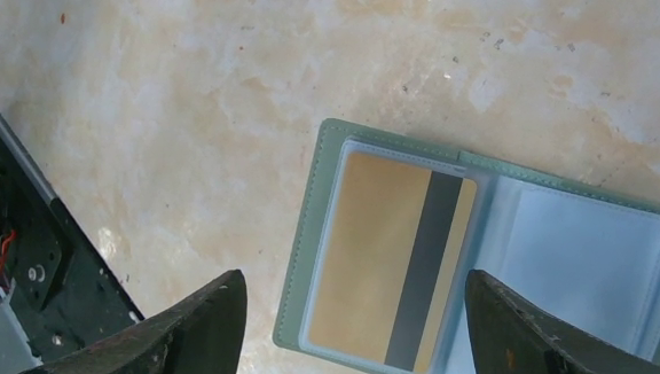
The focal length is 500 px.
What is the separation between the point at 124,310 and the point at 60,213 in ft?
0.34

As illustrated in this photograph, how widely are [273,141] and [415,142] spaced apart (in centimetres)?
9.6

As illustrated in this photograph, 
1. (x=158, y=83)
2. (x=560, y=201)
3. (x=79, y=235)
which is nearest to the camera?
(x=560, y=201)

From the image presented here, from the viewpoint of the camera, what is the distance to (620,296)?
16.3 centimetres

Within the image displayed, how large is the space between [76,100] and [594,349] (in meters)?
0.39

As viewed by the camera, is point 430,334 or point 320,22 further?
point 320,22

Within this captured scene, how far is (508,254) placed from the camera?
18.7 centimetres

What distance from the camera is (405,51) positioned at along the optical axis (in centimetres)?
22.5

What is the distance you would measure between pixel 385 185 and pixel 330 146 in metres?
0.03

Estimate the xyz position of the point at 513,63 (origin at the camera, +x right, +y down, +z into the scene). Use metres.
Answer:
(0.074, -0.049, 0.196)

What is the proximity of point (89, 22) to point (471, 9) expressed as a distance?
11.26 inches

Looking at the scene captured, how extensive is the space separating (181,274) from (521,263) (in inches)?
8.54

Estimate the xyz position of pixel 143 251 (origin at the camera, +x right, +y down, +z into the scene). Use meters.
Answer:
(-0.124, 0.044, 0.341)

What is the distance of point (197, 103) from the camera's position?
0.31m

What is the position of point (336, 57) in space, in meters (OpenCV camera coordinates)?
(0.004, -0.063, 0.247)

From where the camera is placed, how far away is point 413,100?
223 mm

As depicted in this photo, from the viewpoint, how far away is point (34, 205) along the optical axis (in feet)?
1.33

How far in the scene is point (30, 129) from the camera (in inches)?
16.84

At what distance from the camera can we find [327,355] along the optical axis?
0.702ft

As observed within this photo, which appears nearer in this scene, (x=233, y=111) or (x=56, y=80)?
(x=233, y=111)

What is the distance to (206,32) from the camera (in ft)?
0.99

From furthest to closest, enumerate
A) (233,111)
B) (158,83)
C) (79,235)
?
(79,235) > (158,83) > (233,111)

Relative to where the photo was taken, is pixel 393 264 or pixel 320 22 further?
pixel 320 22
